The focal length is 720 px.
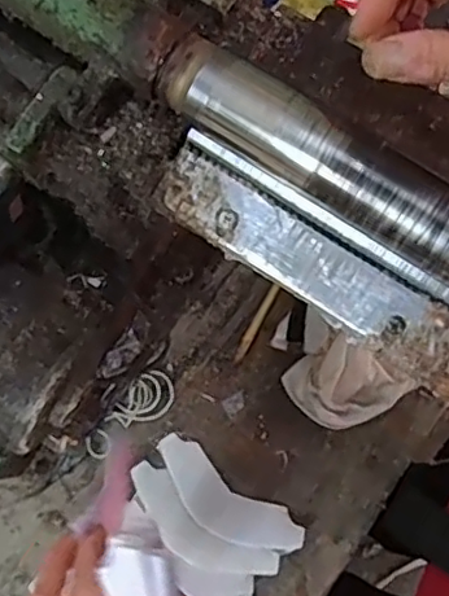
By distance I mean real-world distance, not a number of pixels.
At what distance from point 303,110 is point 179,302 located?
25.7 cm

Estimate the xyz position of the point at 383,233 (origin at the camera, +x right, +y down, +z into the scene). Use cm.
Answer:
(6.6, -2.7, 30.2)

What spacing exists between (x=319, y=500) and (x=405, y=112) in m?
0.29

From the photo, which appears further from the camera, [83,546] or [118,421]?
[118,421]

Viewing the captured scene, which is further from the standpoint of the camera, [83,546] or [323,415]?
[323,415]

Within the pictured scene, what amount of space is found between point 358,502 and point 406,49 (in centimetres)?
33.1

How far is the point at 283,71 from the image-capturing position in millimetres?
352

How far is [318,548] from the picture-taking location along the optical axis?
51.3 cm

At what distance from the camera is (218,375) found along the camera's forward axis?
53.3cm

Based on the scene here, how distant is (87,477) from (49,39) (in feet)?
1.02

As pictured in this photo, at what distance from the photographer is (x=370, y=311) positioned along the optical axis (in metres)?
0.33

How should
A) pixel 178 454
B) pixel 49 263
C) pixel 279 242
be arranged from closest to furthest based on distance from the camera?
1. pixel 279 242
2. pixel 49 263
3. pixel 178 454

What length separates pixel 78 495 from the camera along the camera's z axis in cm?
51.1

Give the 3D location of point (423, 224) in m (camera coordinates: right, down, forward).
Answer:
(0.081, -0.030, 0.297)

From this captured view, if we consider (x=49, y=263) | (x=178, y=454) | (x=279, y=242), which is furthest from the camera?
(x=178, y=454)

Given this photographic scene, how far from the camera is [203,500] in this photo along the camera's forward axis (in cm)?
51.4

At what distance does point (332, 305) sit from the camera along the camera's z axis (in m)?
0.34

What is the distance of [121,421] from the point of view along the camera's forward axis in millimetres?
520

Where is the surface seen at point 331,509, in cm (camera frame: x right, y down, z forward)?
(7.4, 14.8, 51.6)

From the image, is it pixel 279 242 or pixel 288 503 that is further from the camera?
pixel 288 503

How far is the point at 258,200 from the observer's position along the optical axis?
0.34m

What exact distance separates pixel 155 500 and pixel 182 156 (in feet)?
0.91

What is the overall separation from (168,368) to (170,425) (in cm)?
4.1
